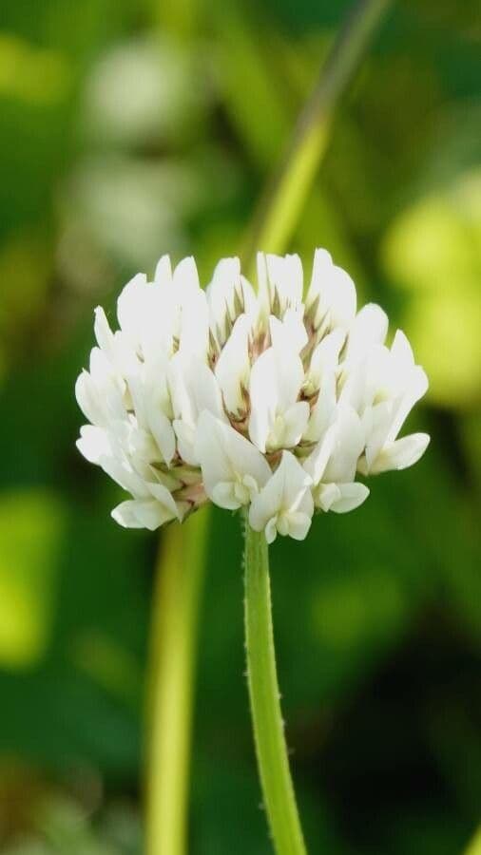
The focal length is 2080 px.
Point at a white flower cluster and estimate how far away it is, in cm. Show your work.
Position in the image: (247, 394)
Edges: (79, 400), (427, 386)
Apparent size = √((427 − 79)² + (400 − 386)²) = 348 px
True size ≈ 2.1 cm
Depth = focal length × true size / apparent size = 2080 × 2.1 / 348 = 12.6 cm
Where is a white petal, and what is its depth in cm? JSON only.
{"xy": [274, 396], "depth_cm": 12.3}
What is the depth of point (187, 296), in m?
0.130
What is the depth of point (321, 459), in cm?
12.5
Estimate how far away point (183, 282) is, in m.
0.130
